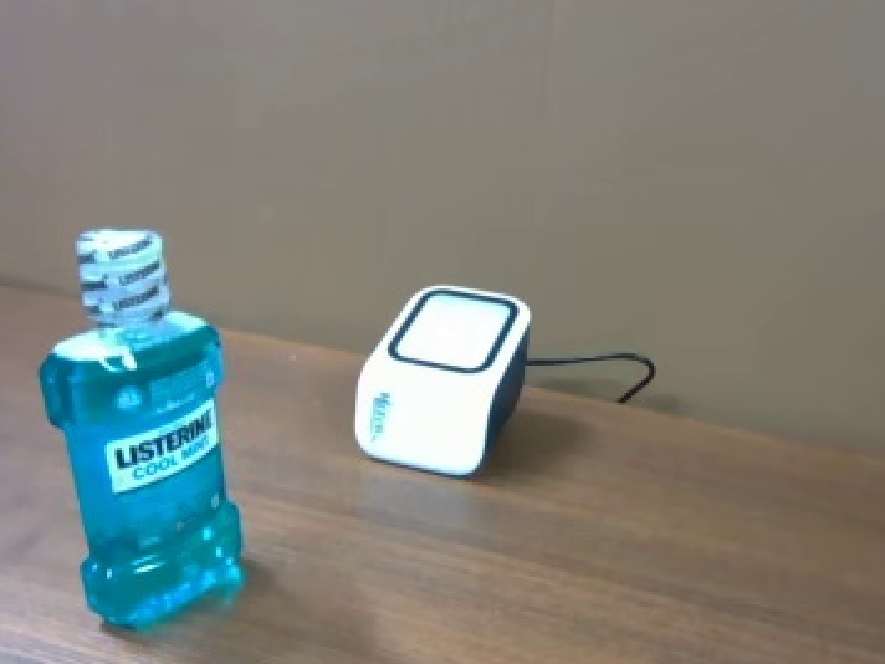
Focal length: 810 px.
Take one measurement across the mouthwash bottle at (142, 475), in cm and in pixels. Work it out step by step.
Real size ≈ 17.4 cm
Edge pixels: (116, 230), (158, 621)
Size in pixels = √((158 - 116)² + (621 - 230)²) = 393 px
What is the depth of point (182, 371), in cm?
34.3
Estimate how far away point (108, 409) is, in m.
0.323
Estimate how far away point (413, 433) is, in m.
0.513
